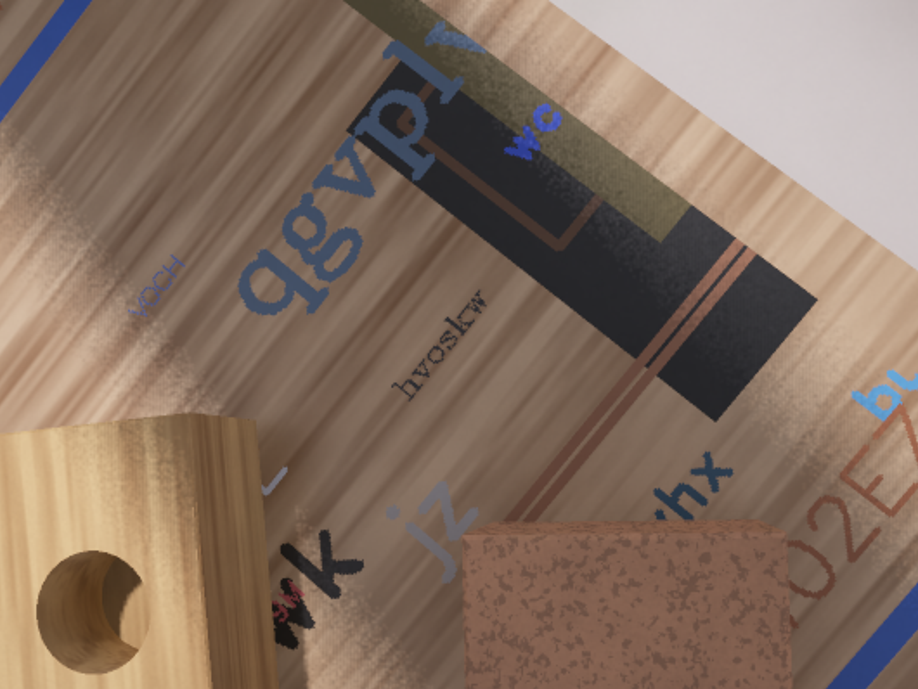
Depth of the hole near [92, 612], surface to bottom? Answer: 2.4 cm
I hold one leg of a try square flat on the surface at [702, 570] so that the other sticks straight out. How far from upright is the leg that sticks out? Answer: 0 deg
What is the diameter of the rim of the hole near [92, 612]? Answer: 2.2 cm
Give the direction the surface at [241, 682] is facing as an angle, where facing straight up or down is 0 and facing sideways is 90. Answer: 90 deg
